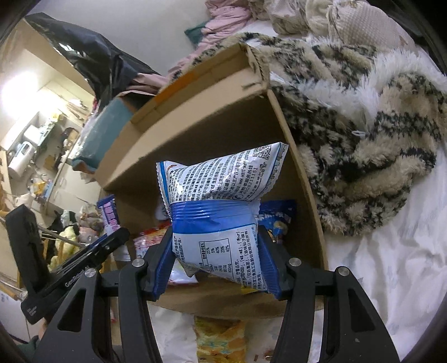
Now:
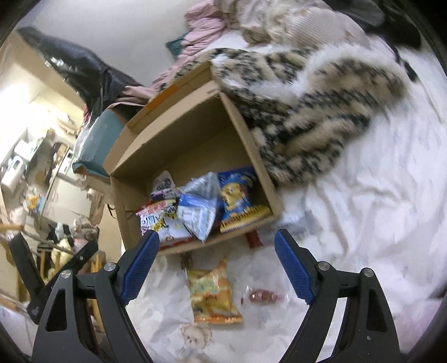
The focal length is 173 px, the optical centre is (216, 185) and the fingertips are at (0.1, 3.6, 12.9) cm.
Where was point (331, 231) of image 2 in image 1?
[373, 297]
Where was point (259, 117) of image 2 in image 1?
[310, 130]
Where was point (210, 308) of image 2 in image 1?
[219, 361]
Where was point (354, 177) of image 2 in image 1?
[411, 234]
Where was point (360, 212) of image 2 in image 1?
[409, 279]
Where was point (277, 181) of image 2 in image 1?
[326, 229]
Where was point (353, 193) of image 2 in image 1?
[407, 255]
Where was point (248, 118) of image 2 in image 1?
[294, 130]
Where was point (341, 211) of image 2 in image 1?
[391, 276]
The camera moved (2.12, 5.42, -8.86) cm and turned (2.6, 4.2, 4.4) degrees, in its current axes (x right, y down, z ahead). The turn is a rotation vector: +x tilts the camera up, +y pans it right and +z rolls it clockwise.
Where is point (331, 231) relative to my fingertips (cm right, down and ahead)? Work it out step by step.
In image 1: (373, 297)
Lens distortion: too large to triangulate
Estimated depth ≈ 19.2 cm
Right of the camera ≈ 15.7 cm
Down from the camera ≈ 6.2 cm
Offset = (right, down, depth) − fingertips = (15.7, 6.2, 19.2) − (0.1, 3.6, 12.9) = (15.6, 2.6, 6.3) cm
Is that point where the fingertips would close? no
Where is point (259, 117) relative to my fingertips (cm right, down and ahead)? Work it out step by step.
In image 1: (310, 130)
Lens distortion: too large to triangulate
Estimated depth ≈ 28.4 cm
Right of the camera ≈ 7.7 cm
Down from the camera ≈ -12.3 cm
Offset = (right, down, depth) − fingertips = (7.7, -12.3, 28.4) − (0.1, 3.6, 12.9) = (7.6, -15.9, 15.5) cm
Is that point where the fingertips would close? no
